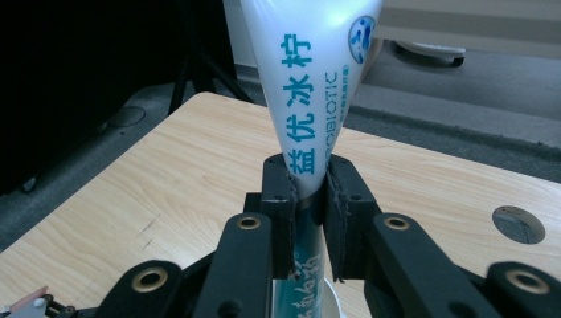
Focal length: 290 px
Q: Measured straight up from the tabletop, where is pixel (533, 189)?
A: roughly 0.0 centimeters
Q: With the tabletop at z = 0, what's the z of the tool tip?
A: roughly 22.7 centimeters
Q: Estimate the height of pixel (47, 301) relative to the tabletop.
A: roughly 5.9 centimeters
